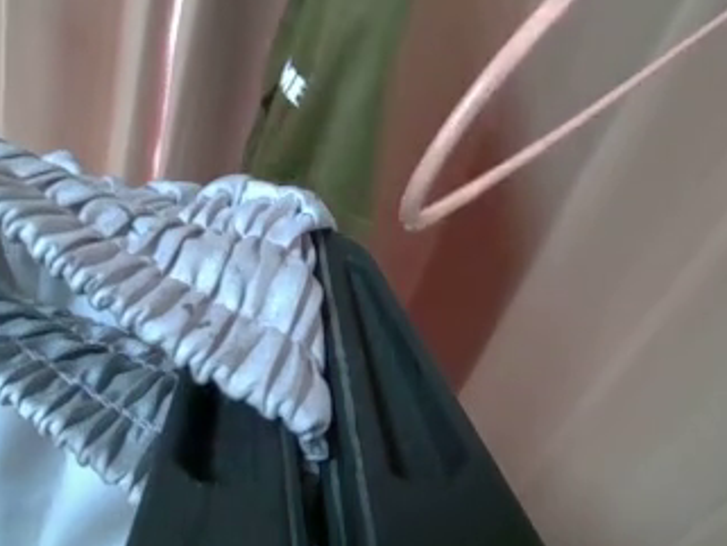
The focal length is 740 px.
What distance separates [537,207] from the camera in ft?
2.025

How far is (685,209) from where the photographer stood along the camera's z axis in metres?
0.569

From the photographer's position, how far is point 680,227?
1.895ft

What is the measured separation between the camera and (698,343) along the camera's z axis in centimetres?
61.9

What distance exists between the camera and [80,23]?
2.061 ft

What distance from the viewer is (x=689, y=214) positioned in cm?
57.1

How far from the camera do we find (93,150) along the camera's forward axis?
72.3 cm

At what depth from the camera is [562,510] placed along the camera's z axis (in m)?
0.760

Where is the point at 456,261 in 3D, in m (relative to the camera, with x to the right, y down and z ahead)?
(0.078, -0.010, 0.675)

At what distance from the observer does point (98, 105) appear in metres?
0.691

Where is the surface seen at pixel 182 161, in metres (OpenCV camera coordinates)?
(-0.177, -0.108, 0.707)

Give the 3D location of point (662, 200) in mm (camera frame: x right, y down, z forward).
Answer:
(209, -52, 573)
